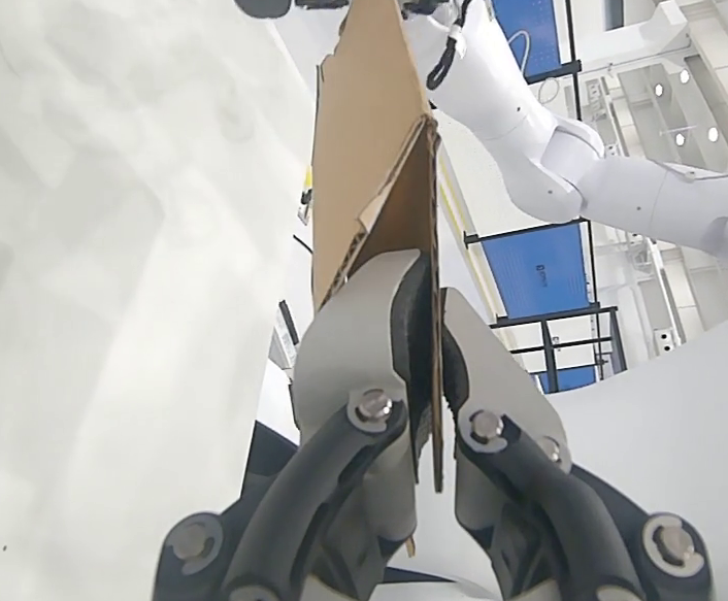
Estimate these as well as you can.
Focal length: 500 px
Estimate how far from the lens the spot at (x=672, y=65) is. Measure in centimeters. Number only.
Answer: 500.6
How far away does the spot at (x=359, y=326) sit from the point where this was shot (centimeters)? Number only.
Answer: 10.6
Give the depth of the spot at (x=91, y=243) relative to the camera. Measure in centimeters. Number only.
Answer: 33.7
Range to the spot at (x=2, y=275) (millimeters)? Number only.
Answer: 281
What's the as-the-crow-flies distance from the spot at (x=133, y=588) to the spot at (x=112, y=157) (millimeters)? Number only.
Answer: 282
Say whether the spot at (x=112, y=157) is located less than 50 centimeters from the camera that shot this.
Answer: Yes
